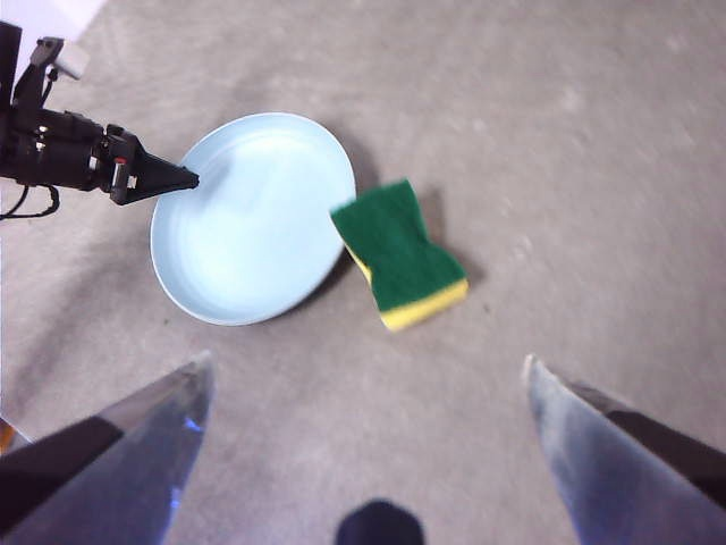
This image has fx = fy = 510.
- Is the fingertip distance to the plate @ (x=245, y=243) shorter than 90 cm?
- yes
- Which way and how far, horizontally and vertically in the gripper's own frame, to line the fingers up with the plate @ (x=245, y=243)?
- left by 11.8 cm / down by 7.6 cm
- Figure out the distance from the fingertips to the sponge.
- about 24.2 cm
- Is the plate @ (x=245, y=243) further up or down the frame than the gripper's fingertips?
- up
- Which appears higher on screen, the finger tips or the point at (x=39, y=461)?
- the finger tips
